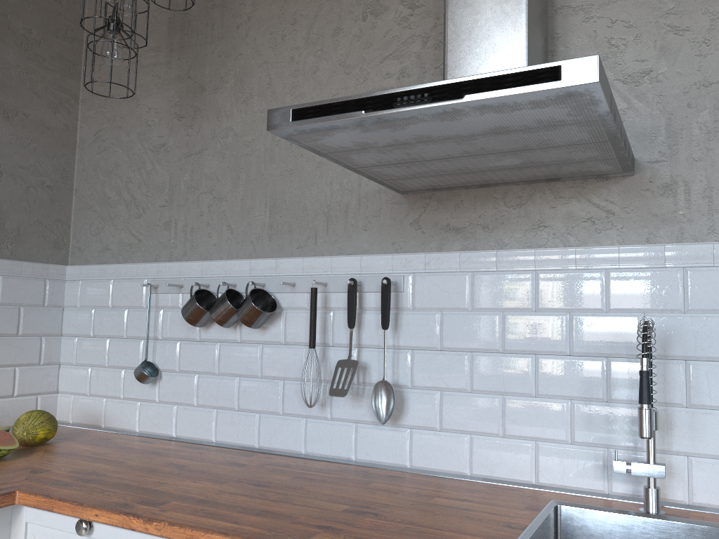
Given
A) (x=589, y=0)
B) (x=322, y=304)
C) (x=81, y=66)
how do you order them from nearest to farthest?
(x=589, y=0)
(x=322, y=304)
(x=81, y=66)

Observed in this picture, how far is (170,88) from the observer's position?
255cm

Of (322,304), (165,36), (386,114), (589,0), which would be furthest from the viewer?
(165,36)

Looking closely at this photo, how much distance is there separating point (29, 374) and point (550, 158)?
2.19m

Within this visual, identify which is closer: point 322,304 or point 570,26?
point 570,26

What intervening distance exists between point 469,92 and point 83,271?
2.05 meters

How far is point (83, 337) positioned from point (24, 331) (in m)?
0.22

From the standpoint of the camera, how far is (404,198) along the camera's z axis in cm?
202

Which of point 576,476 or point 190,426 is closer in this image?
point 576,476

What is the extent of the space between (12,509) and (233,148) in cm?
138

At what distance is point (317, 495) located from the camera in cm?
158

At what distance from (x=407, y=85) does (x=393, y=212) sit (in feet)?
1.40

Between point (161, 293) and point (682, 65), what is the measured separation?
6.32ft

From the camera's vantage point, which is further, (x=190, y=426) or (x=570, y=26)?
(x=190, y=426)

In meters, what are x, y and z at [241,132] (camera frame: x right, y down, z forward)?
(-0.55, -0.52, 2.36)

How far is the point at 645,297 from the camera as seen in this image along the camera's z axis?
1.64 m

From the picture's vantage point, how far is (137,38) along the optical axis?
2659 mm

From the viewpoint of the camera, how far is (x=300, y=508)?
146 cm

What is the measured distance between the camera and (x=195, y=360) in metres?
2.30

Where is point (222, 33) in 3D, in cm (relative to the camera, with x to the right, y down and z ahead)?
(-64, -93, 244)

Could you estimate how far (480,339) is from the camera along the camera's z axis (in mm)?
1822

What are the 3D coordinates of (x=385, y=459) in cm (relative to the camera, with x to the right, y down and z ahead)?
(0, 59, 192)

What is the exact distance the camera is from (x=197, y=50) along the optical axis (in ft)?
8.19
